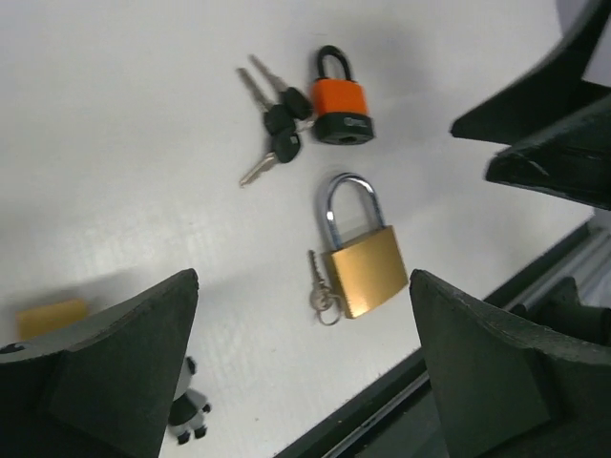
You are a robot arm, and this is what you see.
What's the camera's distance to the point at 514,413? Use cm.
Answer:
About 7.4 cm.
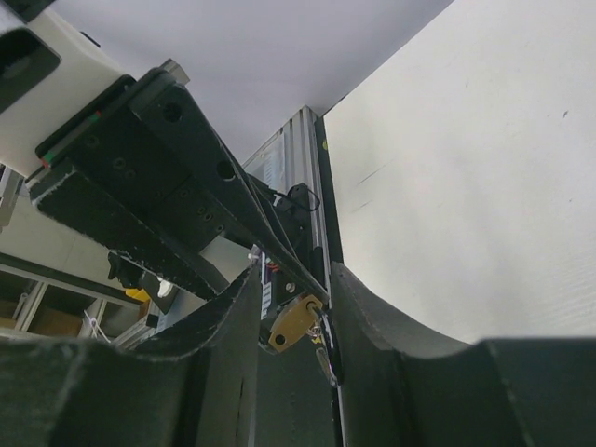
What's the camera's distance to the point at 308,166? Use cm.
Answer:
About 61.4 cm.
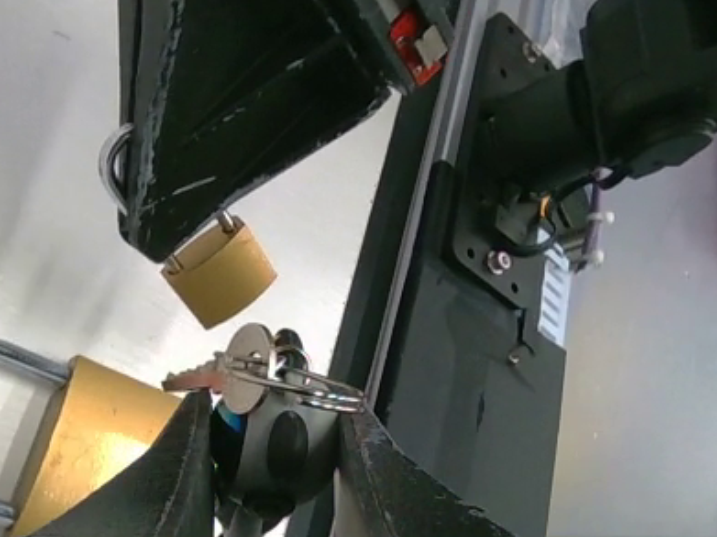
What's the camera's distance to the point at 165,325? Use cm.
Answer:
About 27.9 cm.
